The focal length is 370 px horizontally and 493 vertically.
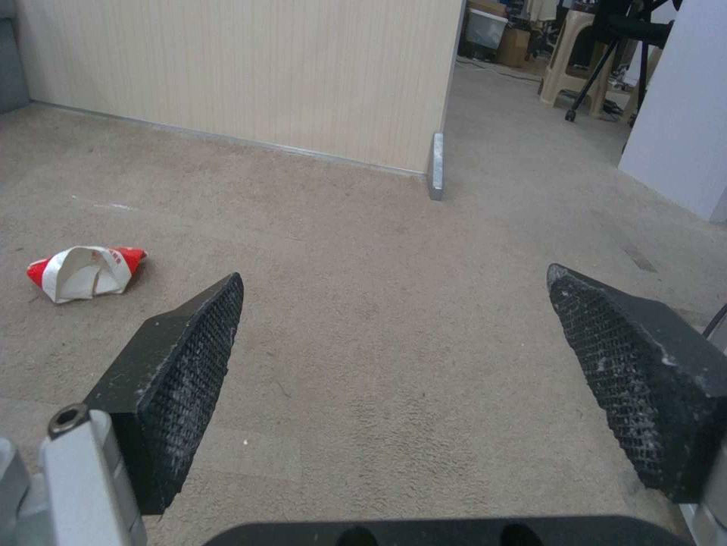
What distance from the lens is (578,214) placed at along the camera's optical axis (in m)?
1.186

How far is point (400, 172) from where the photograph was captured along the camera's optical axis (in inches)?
46.85

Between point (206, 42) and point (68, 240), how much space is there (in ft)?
2.012

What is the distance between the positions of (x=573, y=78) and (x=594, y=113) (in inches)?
8.39

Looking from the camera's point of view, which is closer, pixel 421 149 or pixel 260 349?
pixel 260 349

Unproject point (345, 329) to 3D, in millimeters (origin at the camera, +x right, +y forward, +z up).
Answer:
(-34, 657, -74)

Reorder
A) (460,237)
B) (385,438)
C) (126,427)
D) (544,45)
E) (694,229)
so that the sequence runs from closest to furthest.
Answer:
(126,427) < (385,438) < (460,237) < (694,229) < (544,45)

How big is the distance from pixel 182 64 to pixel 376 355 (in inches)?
37.98

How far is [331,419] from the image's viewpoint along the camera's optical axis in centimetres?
52.3

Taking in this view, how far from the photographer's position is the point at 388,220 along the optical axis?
3.162 ft

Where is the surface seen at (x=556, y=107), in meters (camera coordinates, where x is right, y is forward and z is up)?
(1.221, 2.337, 0.799)

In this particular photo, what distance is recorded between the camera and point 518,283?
2.762ft

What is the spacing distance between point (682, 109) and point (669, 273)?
2.284 ft

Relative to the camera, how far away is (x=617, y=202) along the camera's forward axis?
4.384 feet

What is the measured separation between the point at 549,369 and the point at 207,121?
111.8 centimetres

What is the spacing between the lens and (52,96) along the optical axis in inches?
46.69

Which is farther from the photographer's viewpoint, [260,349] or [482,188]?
[482,188]

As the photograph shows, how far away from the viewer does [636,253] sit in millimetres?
1058

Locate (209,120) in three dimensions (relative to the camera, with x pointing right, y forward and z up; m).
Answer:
(-0.504, 1.192, 0.375)

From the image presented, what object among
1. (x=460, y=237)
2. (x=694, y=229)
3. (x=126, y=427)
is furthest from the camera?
(x=694, y=229)

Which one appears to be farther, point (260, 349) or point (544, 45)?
point (544, 45)

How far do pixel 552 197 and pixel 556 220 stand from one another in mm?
157

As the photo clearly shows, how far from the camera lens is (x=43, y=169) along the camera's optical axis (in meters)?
0.876
